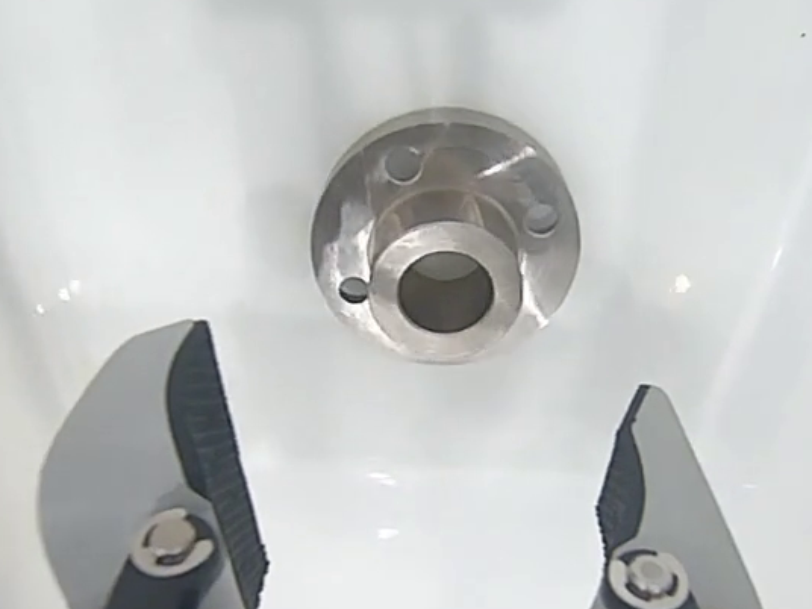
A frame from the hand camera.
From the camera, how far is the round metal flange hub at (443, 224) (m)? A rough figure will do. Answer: 0.13 metres.
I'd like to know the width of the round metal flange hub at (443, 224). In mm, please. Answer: 54 millimetres.
